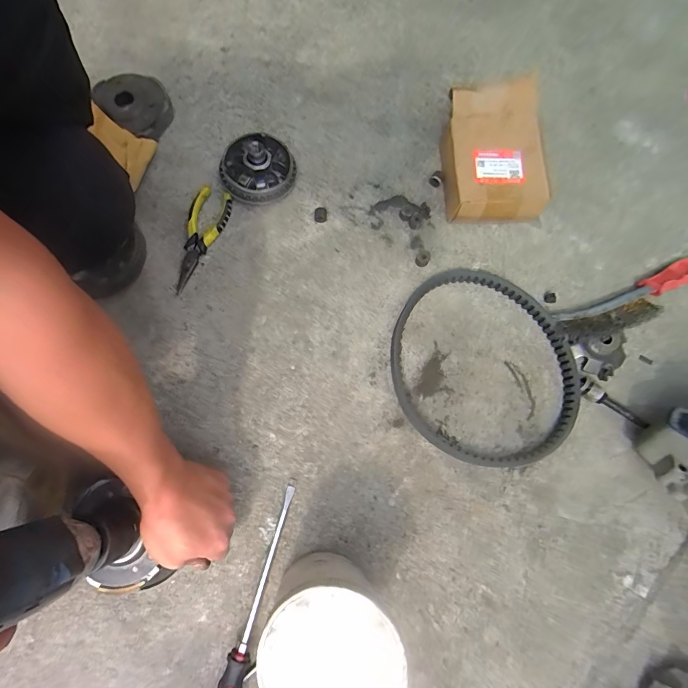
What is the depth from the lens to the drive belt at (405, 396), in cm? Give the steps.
Opposite edges: (483, 270), (483, 467)
True size across the view ≈ 25.3 cm
Size in pixels = 467 − 270 = 197 px
Focal length ≈ 380 px
Depth = focal length × true size ÷ size in pixels = 380 × 25.3 ÷ 197 = 48.8 cm
